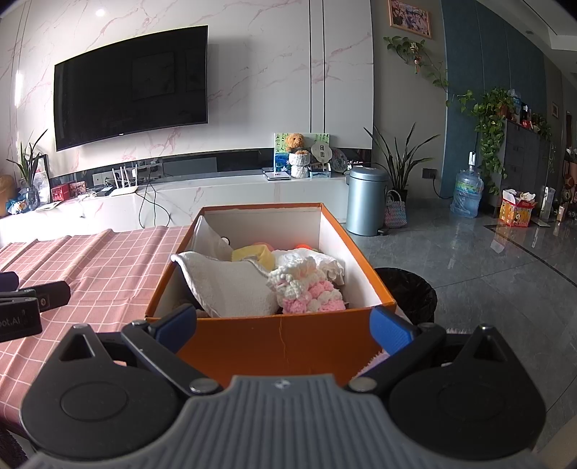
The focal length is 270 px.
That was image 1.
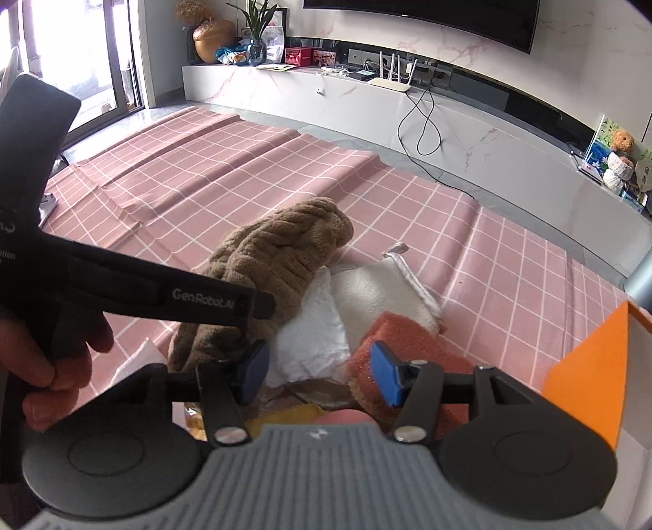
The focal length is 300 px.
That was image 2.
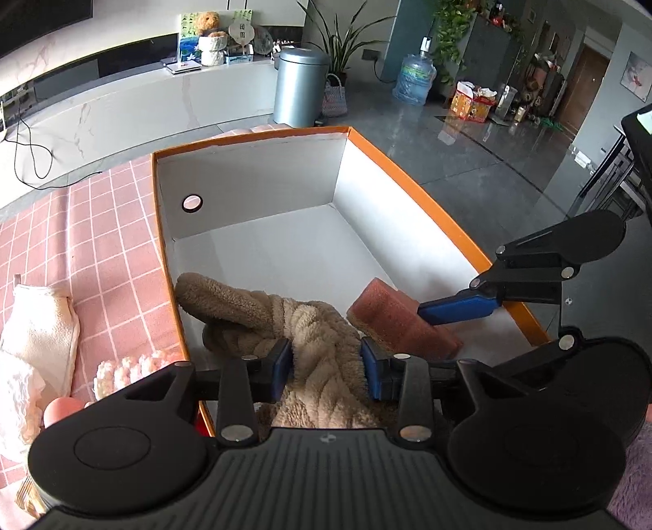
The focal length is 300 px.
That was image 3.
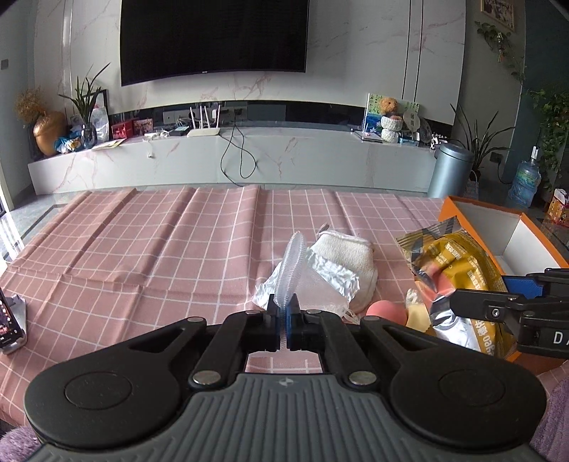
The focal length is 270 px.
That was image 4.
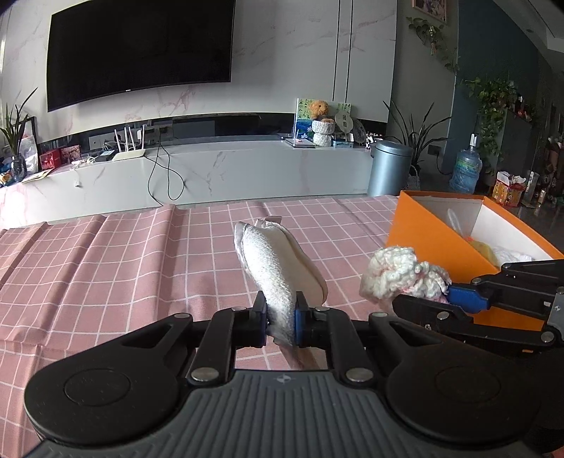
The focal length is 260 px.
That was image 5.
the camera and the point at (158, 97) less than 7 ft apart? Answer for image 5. Yes
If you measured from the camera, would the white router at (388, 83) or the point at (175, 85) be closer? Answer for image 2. The white router at (388, 83)
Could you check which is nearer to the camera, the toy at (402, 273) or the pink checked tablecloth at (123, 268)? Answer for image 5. The toy
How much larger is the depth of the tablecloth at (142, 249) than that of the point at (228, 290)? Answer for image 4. About 0.2 ft
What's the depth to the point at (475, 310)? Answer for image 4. About 0.4 ft
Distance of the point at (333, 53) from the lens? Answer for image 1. About 5.2 ft
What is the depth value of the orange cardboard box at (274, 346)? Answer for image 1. About 0.7 ft
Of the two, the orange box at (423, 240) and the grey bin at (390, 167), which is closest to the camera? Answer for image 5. The orange box
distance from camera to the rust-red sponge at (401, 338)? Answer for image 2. About 0.6 ft
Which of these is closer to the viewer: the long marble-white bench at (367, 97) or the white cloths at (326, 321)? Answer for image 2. The white cloths
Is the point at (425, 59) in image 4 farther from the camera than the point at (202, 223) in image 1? Yes
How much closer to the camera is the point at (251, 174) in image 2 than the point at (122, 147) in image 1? 3.9 ft
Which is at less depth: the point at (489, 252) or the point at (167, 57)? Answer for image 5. The point at (489, 252)
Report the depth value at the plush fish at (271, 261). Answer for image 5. About 0.5 ft
